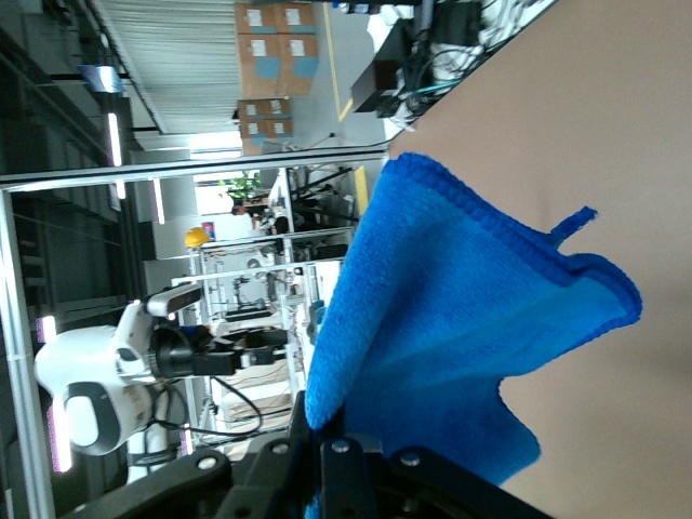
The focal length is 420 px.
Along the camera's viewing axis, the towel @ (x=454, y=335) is 15 cm out.
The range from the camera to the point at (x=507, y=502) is 9 cm.
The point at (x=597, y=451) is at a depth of 65 cm.
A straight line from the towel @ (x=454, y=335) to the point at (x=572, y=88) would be 62 cm long.
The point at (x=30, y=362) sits 118 cm from the camera.
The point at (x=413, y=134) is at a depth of 114 cm.
